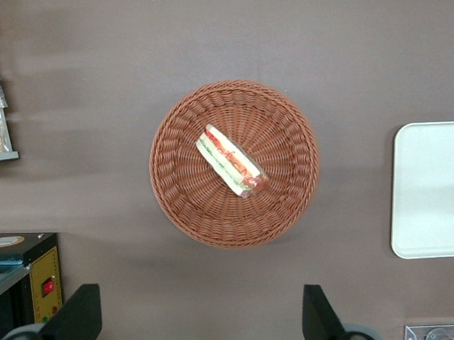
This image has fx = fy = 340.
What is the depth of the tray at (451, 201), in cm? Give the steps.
True size ≈ 25.4 cm
Endpoints: (451, 121), (451, 256)
Size in the image = 256 - 121 = 135 px
Depth = focal length × true size / size in the image = 340 × 25.4 / 135 = 64.0 cm
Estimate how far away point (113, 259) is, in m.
0.648
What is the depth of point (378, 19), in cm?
58.5
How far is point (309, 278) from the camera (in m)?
0.681
